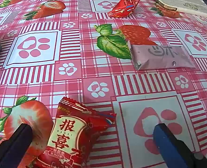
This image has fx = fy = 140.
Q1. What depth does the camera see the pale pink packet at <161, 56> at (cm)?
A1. 15.4 cm

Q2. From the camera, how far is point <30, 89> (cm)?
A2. 13.3 cm

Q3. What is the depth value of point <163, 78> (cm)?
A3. 15.3 cm

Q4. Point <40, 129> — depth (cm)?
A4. 10.7 cm

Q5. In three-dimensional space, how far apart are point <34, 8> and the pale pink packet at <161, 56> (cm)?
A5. 26.7 cm

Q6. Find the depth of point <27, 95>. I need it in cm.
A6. 12.9 cm

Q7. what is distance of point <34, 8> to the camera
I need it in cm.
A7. 25.2 cm

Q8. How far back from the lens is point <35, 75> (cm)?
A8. 14.4 cm

